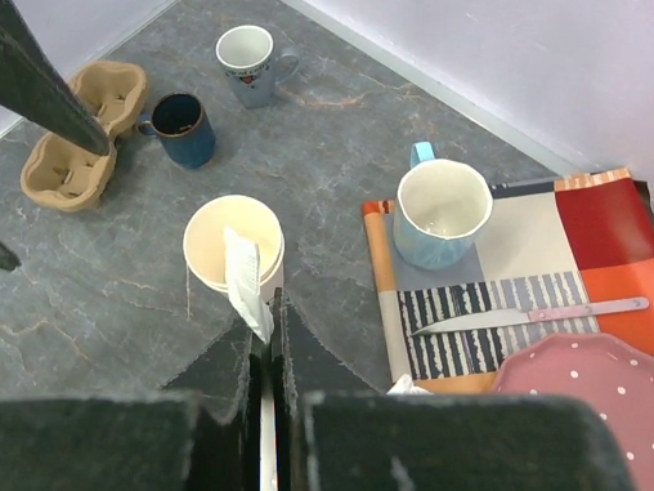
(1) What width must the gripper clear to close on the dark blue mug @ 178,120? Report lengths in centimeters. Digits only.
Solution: 9.0
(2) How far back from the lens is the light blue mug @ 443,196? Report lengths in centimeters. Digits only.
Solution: 50.5
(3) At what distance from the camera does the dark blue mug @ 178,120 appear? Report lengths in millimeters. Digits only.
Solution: 611
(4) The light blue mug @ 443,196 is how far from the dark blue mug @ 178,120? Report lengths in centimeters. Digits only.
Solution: 32.2
